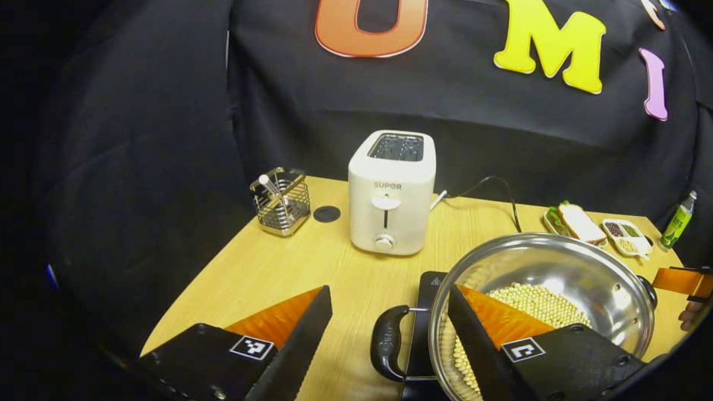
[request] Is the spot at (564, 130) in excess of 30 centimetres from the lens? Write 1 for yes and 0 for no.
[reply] 1
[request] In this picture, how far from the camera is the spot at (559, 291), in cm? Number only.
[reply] 20.1
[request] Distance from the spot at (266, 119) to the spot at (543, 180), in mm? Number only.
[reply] 843
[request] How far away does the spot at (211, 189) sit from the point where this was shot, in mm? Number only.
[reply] 632
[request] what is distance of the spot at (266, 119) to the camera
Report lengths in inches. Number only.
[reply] 25.4
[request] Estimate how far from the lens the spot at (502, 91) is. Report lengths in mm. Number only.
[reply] 460
